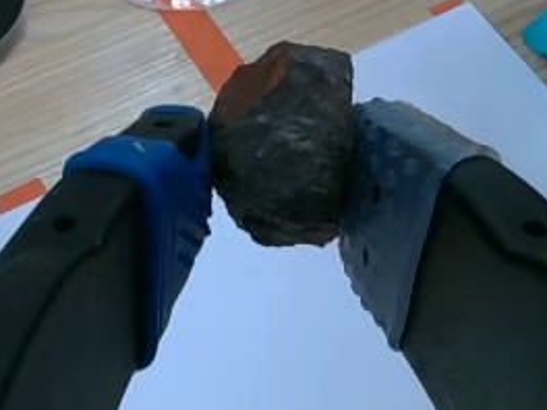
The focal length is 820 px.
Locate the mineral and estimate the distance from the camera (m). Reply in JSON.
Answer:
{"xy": [280, 141], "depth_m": 0.127}

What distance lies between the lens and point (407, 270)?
4.71 inches

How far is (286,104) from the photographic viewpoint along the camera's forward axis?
126 millimetres

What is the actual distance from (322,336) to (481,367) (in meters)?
0.195

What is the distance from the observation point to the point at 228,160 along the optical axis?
13.1 centimetres

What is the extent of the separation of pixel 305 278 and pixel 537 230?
20.8cm

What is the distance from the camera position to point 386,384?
29.6 centimetres

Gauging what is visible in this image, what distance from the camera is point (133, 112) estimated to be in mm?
327

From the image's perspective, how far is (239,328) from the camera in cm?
29.4

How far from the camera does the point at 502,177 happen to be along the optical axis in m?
0.110

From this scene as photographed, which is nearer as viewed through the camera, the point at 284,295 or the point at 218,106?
the point at 218,106

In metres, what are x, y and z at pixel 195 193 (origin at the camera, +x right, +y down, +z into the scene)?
(-0.012, -0.002, 0.129)

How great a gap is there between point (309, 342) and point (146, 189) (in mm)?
195

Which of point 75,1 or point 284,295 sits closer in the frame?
point 284,295

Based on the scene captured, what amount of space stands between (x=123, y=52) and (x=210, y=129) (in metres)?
0.219

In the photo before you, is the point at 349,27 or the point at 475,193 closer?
the point at 475,193

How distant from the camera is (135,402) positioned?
0.274 meters

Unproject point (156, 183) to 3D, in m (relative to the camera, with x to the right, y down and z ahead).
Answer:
(-0.016, -0.003, 0.111)
